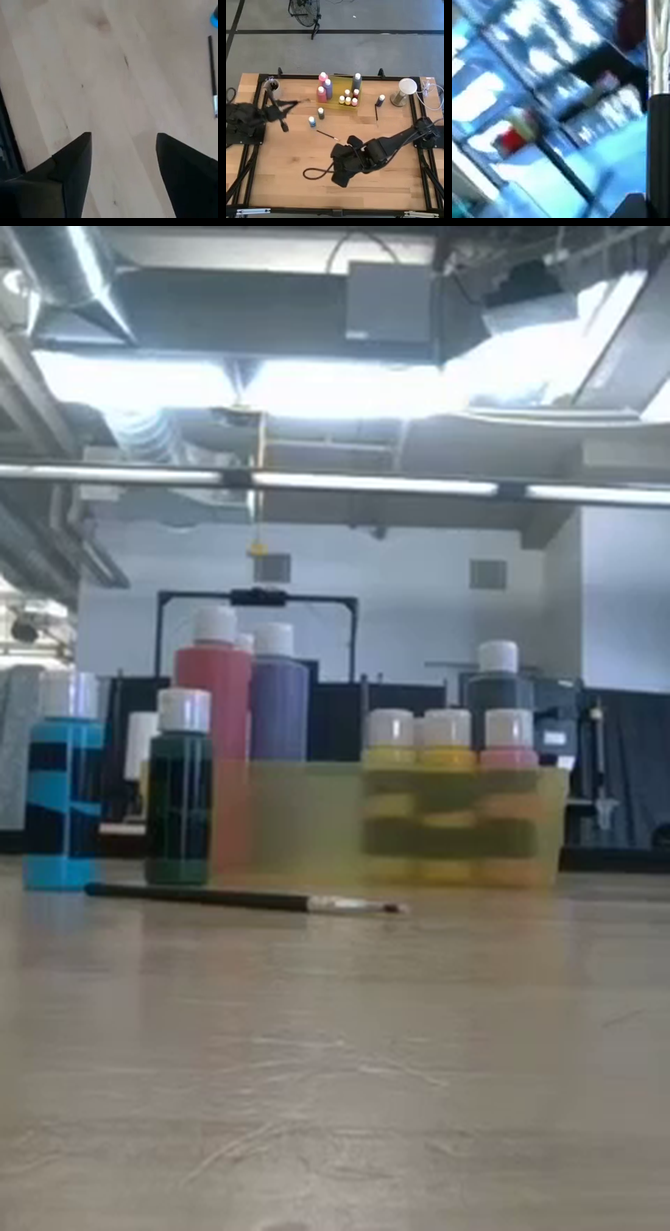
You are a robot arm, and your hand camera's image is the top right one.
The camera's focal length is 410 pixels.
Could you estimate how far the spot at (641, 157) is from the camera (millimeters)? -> I'd estimate 3261mm.
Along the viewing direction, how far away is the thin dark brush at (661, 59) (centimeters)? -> It's about 11.4cm away.
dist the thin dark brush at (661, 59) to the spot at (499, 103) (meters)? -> Estimated: 4.350m.
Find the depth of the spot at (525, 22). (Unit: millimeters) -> It's about 3856mm away.
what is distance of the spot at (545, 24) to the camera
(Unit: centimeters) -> The depth is 378.2cm.
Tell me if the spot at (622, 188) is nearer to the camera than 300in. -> Yep.
